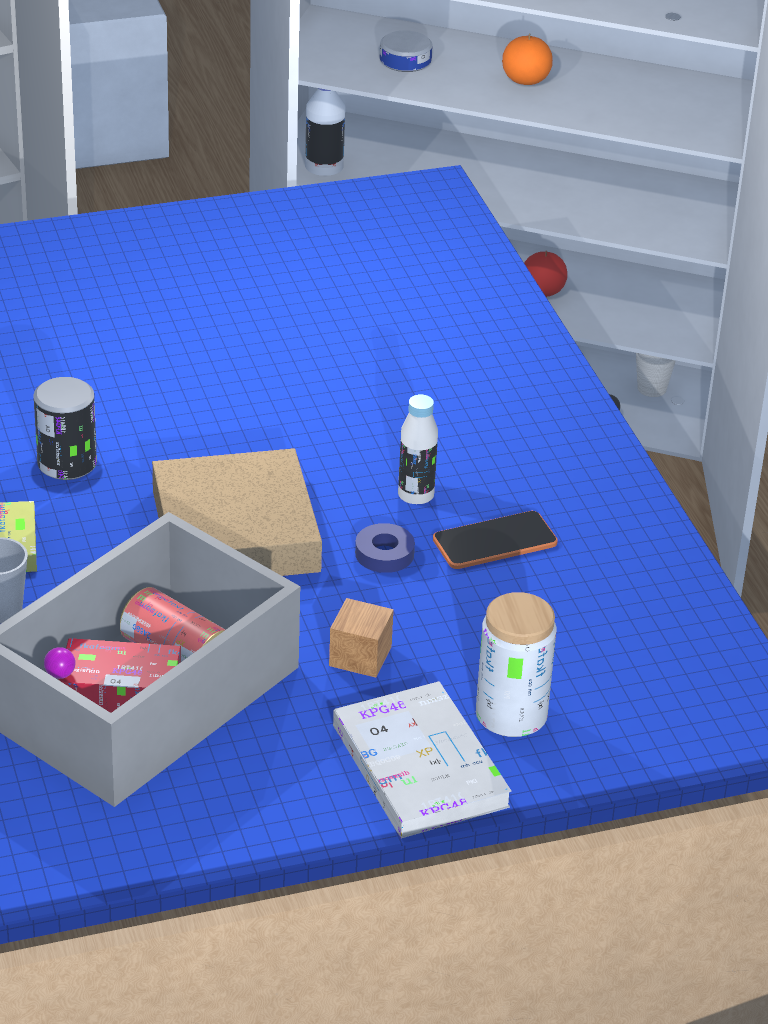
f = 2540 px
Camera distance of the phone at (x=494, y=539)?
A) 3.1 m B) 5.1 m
A)
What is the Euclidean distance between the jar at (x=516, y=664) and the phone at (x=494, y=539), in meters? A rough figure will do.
0.4 m
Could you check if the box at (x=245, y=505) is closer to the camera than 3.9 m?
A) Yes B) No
A)
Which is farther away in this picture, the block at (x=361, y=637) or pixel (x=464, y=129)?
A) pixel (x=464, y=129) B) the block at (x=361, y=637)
A)
